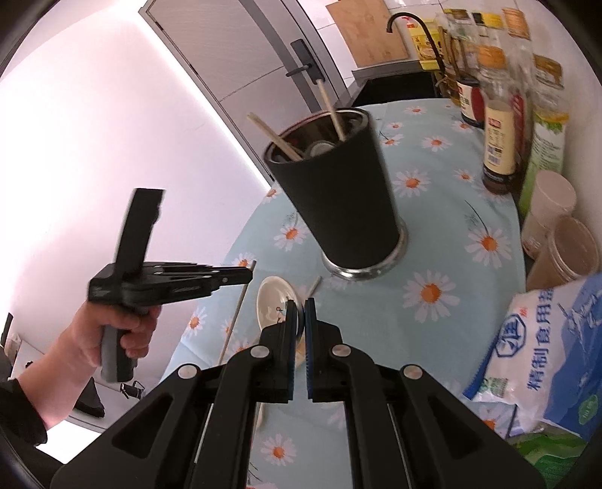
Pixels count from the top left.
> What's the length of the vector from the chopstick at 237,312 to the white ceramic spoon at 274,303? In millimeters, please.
209 mm
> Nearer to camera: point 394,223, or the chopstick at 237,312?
point 394,223
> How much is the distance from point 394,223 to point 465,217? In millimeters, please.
113 mm
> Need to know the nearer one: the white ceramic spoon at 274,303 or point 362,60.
the white ceramic spoon at 274,303
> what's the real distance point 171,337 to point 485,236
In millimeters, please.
1729 mm
